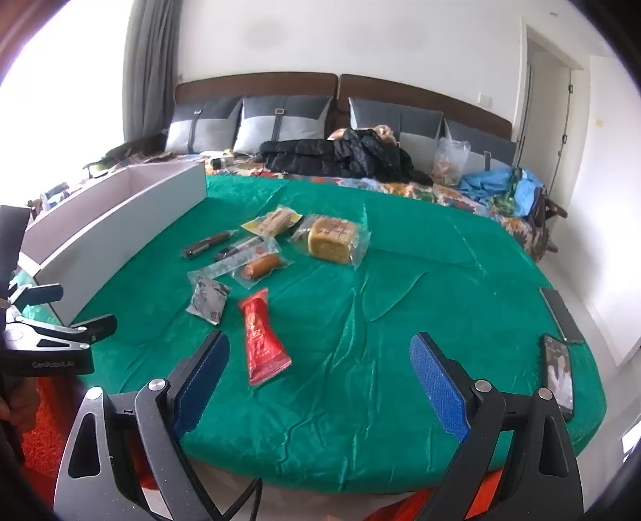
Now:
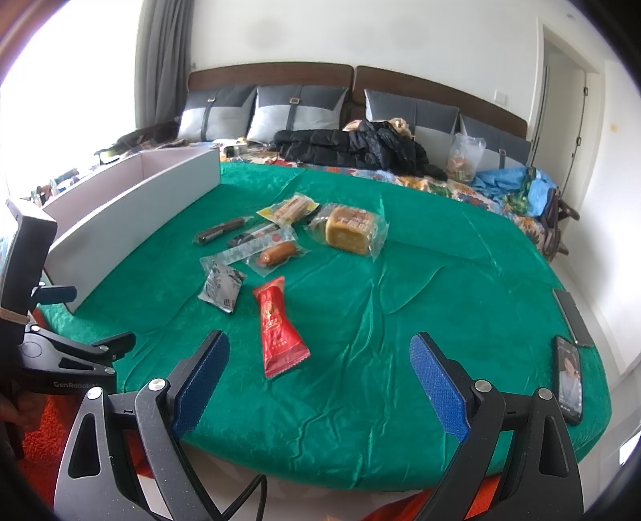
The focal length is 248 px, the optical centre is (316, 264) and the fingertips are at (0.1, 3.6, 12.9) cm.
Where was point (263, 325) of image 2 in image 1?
[248, 335]
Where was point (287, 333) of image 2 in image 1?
[269, 343]
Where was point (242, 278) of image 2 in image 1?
[227, 291]
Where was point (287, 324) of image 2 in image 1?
[270, 334]
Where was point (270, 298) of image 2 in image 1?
[253, 310]
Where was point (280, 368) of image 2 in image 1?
[263, 376]
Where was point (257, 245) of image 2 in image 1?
[242, 258]
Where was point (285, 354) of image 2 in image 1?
[268, 362]
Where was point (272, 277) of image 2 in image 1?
[256, 289]
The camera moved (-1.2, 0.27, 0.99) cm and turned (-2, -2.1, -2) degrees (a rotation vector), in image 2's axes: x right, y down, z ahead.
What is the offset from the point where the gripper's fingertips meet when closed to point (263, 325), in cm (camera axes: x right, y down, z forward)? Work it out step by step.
Same point in image 1: (248, 335)
Lens distortion: small
Corrected for the turn = (248, 335) rotated by (2, 2.1, 2) degrees = (256, 323)
Shift in x = 256 - 263 = -7 px, too small to triangulate
Estimated depth ≈ 23.9 cm
Right of the camera ≈ -5.3 cm
Down from the camera ≈ 6.0 cm
From the fingertips = (right, down, depth) - fingertips = (-5.3, 6.0, 23.9) - (0.1, 3.6, 12.9) = (-5.4, 2.4, 11.0) cm
If I closed now, would that point be between the fingertips? no
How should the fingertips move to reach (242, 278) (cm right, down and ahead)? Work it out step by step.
Same point in image 1: (227, 291)
Lens distortion: small
Corrected for the turn = (227, 291) rotated by (2, 2.1, 2) degrees = (237, 279)
Shift in x = 237 - 242 = -5 px, too small to triangulate
Estimated depth ≈ 30.9 cm
Right of the camera ≈ -9.6 cm
Down from the camera ≈ 1.8 cm
From the fingertips = (right, down, depth) - fingertips = (-9.6, 1.8, 30.9) - (0.1, 3.6, 12.9) = (-9.7, -1.8, 18.0) cm
If I closed now, would that point be between the fingertips? no
